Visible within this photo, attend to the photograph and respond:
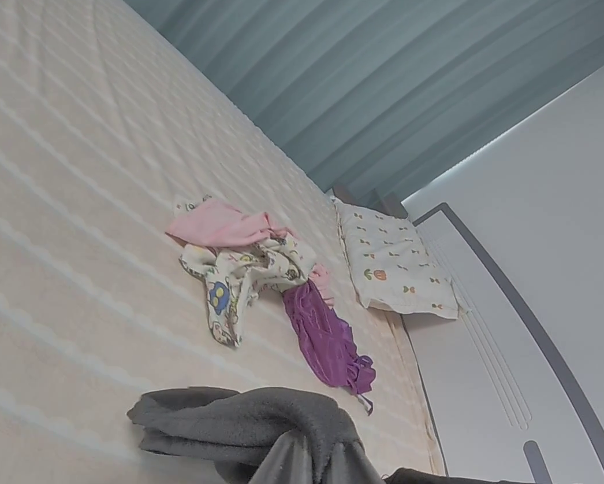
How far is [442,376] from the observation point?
2.820 ft

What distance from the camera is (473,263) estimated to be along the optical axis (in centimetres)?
109.1

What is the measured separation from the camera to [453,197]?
59.18 inches

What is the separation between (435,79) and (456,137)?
14.27 inches

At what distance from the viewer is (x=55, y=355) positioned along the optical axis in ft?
0.754

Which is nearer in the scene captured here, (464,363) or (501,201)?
(464,363)

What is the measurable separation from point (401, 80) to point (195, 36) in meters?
1.071

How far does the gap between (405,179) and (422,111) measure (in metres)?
0.418

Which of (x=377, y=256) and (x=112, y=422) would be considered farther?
(x=377, y=256)

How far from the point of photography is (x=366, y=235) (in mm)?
1238

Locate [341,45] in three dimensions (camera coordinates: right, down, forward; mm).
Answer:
(187, -990, 1374)

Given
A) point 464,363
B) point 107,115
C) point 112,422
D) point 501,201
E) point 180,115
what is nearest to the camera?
point 112,422

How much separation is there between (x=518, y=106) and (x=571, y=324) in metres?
1.402

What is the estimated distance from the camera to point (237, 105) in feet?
5.057

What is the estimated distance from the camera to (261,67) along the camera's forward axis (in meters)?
1.438

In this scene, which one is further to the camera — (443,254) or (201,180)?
(443,254)

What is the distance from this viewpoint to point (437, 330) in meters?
1.001

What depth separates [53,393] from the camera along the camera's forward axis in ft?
0.680

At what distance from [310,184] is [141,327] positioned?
1128 mm

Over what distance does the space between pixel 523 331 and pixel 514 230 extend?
476mm

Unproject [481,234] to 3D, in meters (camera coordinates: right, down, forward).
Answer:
(0.777, -0.049, 1.183)

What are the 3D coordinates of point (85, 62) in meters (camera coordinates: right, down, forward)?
(-0.483, -0.414, 0.542)

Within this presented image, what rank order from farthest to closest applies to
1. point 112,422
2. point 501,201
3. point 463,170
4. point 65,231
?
point 463,170, point 501,201, point 65,231, point 112,422
